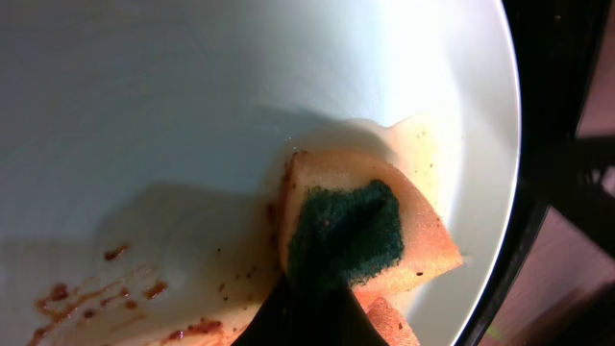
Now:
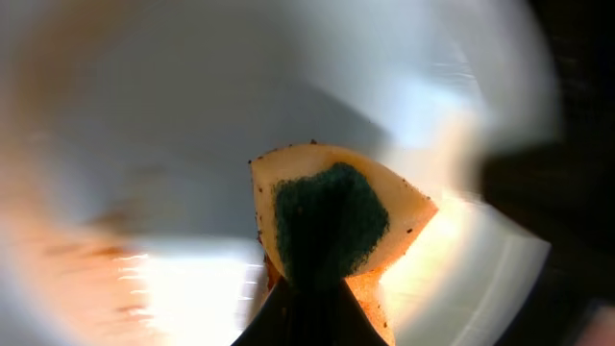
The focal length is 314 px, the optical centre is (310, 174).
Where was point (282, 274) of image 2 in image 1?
on the gripper
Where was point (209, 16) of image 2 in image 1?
out of view
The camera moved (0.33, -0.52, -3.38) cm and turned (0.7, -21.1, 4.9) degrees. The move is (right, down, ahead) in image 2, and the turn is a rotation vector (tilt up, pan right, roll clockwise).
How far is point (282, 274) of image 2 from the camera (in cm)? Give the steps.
Match in image 1: it moves with the camera, so can't triangulate
Depth ≈ 8.0 cm
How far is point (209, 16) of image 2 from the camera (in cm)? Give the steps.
Match in image 1: out of view, so can't triangulate
Depth ≈ 9.3 cm
